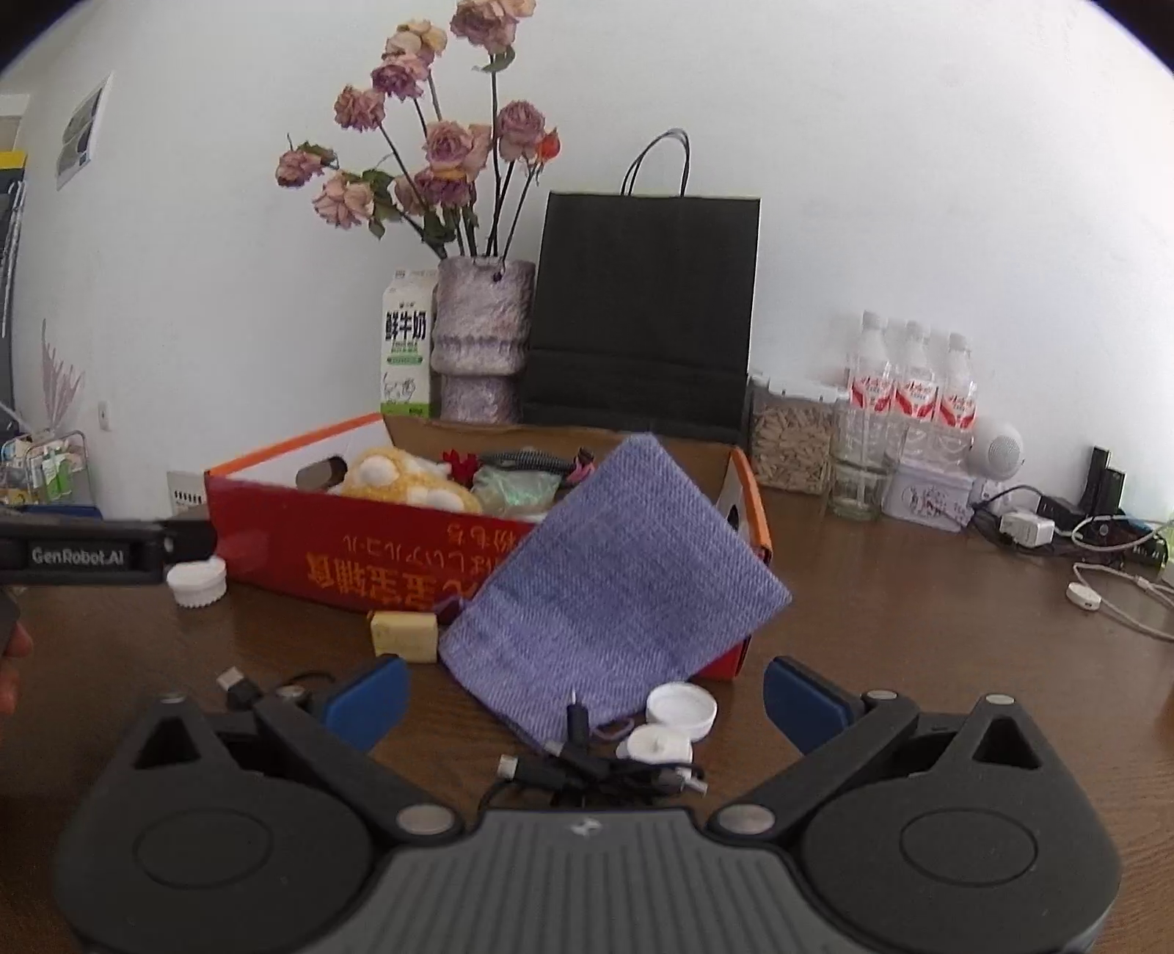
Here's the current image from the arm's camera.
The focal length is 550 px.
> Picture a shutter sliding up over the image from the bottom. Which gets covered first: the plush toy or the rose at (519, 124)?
The plush toy
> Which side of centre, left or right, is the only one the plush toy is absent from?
Right
